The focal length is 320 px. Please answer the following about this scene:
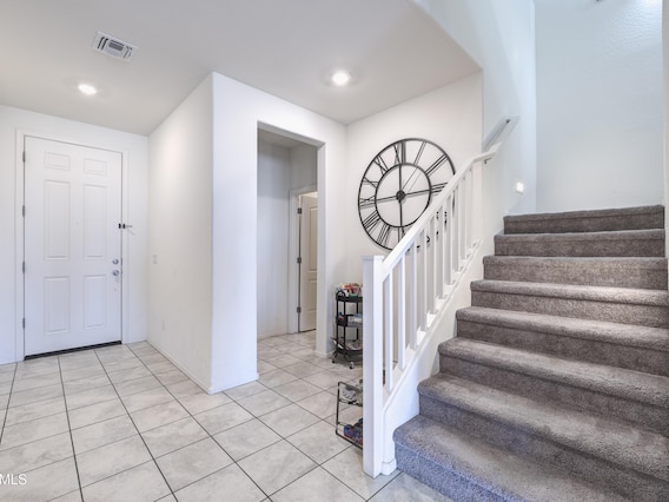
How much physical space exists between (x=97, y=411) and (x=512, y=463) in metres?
2.59

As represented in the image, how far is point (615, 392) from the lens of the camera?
1514mm

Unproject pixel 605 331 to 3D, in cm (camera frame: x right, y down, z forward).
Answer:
(138, 41, 172)

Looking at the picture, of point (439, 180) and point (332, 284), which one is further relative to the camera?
point (332, 284)

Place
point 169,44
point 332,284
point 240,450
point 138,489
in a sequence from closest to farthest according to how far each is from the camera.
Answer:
point 138,489 < point 240,450 < point 169,44 < point 332,284

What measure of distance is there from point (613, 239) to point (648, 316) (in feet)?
2.17

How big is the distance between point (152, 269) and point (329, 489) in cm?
327

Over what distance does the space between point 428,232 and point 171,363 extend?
9.25 ft

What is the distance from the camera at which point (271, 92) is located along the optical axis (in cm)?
295

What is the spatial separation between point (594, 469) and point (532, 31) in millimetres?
4539

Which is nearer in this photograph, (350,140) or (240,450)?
(240,450)

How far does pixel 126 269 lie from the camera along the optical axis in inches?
151

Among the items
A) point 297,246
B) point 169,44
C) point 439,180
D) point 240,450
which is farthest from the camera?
point 297,246

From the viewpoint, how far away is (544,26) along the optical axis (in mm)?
3907

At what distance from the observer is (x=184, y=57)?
238cm

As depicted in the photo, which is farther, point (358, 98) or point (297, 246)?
point (297, 246)

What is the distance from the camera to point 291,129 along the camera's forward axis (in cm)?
316

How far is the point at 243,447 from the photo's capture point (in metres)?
1.86

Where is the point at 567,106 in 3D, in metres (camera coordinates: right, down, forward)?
(2.57, -1.60, 3.72)

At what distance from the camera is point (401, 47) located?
234 centimetres

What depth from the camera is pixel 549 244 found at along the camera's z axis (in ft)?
8.31

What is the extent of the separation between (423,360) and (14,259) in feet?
13.2

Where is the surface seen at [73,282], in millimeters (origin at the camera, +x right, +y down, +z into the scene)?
(-2941, 353, 3513)
